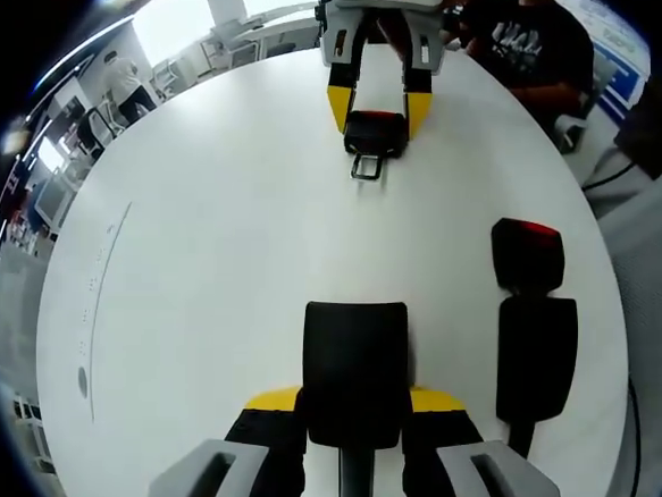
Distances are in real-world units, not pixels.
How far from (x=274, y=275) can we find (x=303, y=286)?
0.077ft

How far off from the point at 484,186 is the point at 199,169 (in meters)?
0.291

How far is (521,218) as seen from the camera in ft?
0.498

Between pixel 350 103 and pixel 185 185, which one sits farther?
pixel 185 185

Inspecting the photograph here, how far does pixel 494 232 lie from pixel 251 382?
19.2cm

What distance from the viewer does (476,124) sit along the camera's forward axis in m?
0.211

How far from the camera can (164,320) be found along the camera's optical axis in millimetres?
161

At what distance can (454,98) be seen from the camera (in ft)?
0.788

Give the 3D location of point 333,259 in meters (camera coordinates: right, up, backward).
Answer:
(0.002, -0.007, -0.160)

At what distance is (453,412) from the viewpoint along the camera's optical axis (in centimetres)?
6.3

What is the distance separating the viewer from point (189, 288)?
17.0 centimetres

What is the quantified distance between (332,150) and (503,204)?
0.158 metres

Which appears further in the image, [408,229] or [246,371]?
[408,229]

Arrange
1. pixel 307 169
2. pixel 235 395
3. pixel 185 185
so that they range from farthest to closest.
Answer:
1. pixel 185 185
2. pixel 307 169
3. pixel 235 395

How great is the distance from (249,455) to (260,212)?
6.72 inches

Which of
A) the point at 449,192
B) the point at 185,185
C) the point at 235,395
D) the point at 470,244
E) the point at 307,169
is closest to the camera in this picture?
the point at 235,395

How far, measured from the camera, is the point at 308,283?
0.155 metres

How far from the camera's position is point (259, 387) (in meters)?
0.129

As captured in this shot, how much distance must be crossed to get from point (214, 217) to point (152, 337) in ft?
0.396

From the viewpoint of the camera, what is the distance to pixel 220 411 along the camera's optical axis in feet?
0.406

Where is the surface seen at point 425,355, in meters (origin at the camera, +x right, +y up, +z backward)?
(0.055, -0.062, -0.123)

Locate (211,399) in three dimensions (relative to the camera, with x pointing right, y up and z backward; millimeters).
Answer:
(-87, -102, -128)
